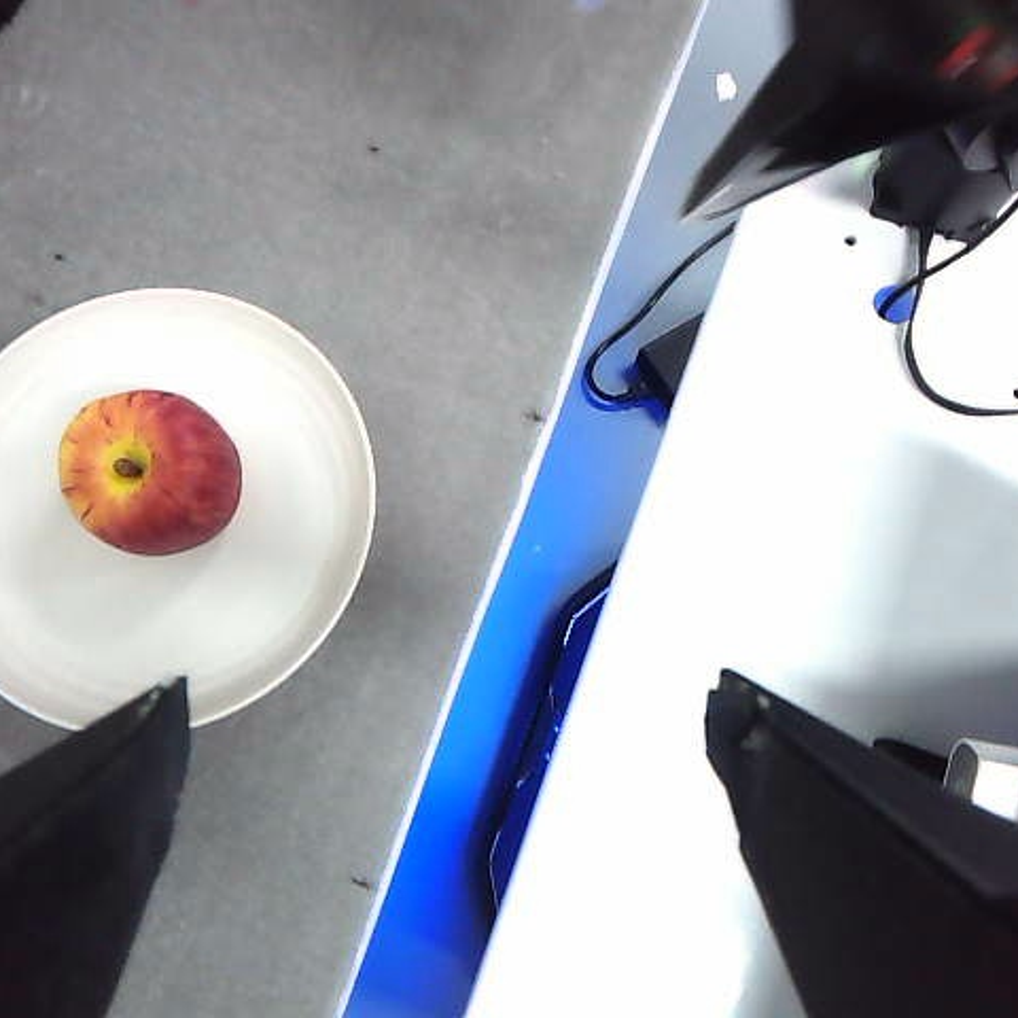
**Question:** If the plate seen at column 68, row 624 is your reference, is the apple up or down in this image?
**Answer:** Up.

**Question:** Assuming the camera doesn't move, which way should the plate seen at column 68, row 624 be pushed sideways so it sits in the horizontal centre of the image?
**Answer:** Right.

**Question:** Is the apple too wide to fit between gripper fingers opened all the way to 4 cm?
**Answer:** Yes.

